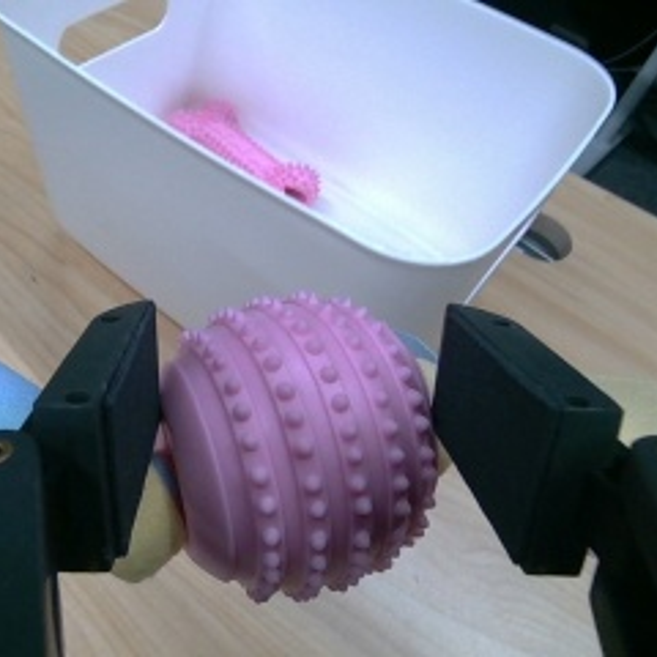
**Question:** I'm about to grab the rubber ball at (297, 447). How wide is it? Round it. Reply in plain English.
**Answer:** Somewhere near 4 centimetres.

